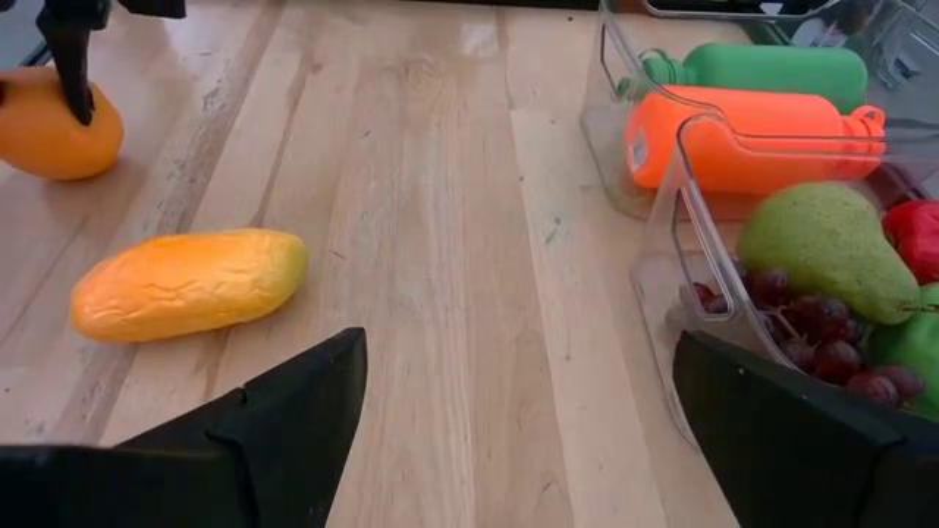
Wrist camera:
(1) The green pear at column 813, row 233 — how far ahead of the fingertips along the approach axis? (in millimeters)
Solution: 157 millimeters
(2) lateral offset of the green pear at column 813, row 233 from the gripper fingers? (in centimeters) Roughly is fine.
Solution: Right by 18 centimeters
